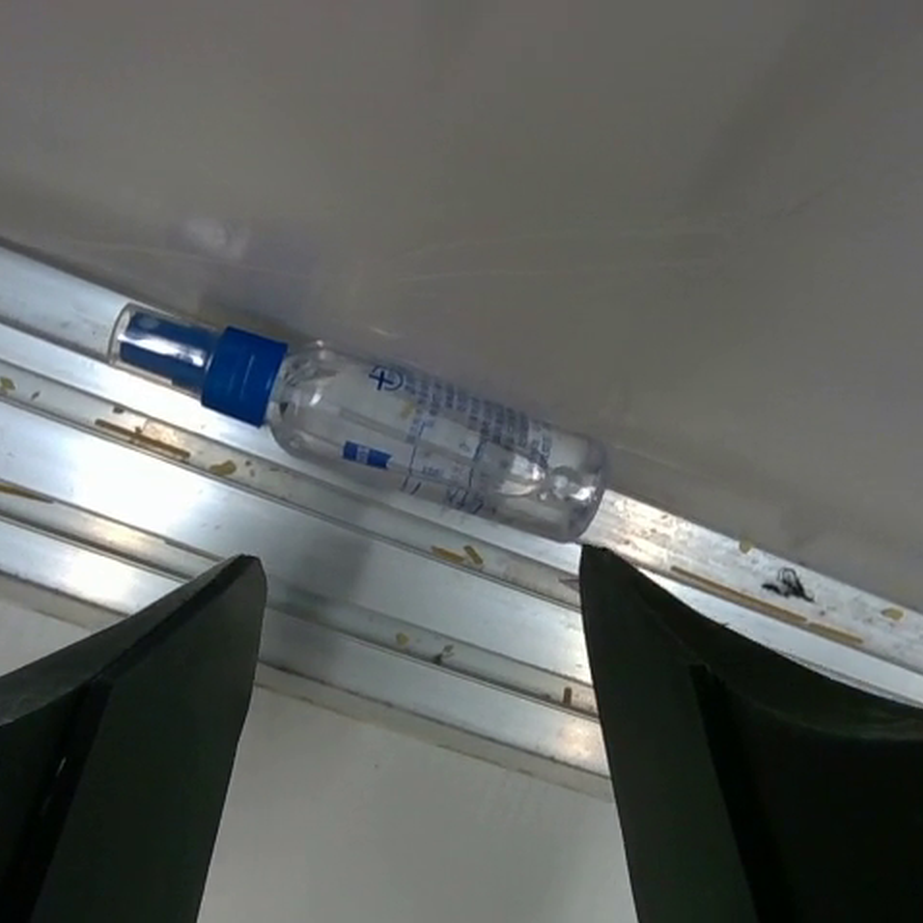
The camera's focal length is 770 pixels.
Let's figure out how wide the blue cap at pixel (240,377) is. (in mm) 17
Range to the blue cap at pixel (240,377)? (in mm) 187
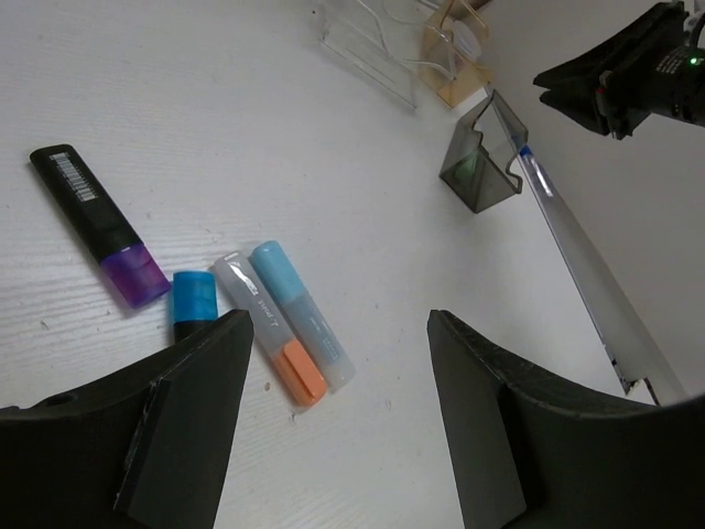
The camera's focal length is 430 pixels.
Range to the orange-ended marker? (in mm) 290
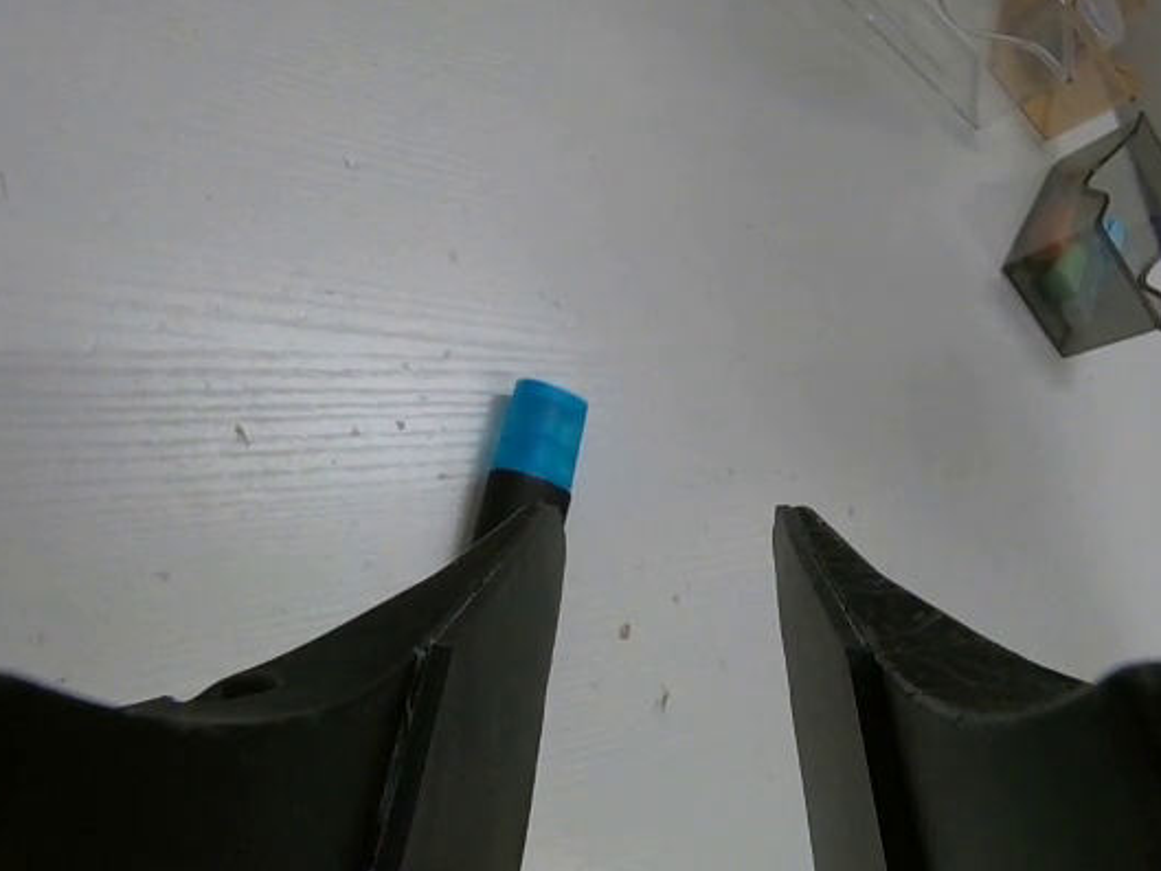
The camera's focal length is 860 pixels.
Range to the blue cap at pixel (540,437)? (in mm) 267
